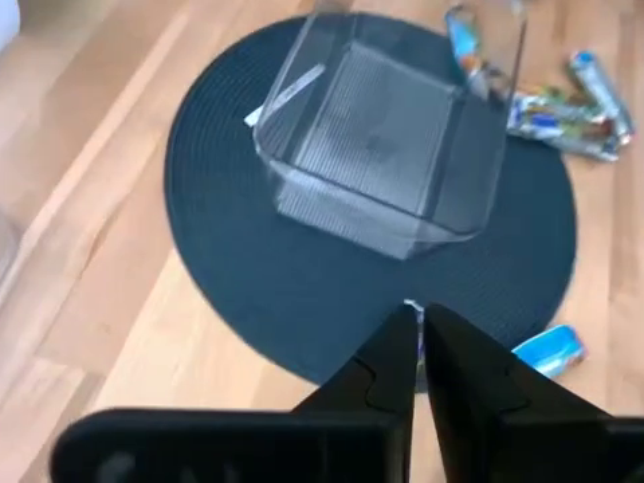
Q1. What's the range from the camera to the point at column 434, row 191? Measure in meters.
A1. about 0.389 m

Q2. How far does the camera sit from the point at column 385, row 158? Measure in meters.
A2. about 0.393 m

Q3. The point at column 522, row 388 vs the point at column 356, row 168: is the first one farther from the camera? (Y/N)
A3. N

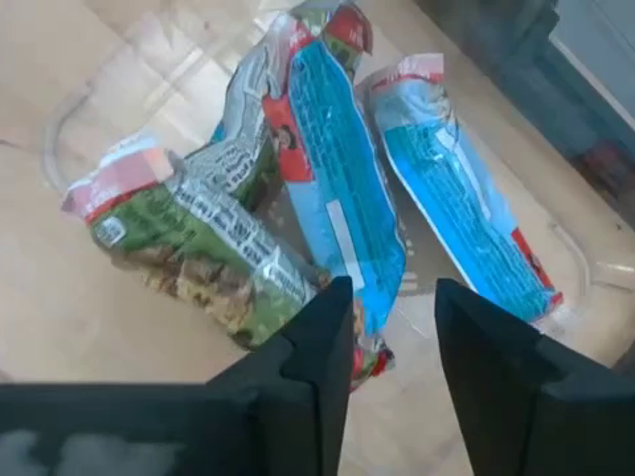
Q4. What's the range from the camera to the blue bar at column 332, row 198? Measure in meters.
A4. about 0.150 m

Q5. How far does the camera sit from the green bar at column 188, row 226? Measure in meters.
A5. about 0.142 m

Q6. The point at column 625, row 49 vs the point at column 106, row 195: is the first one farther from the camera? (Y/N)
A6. Y

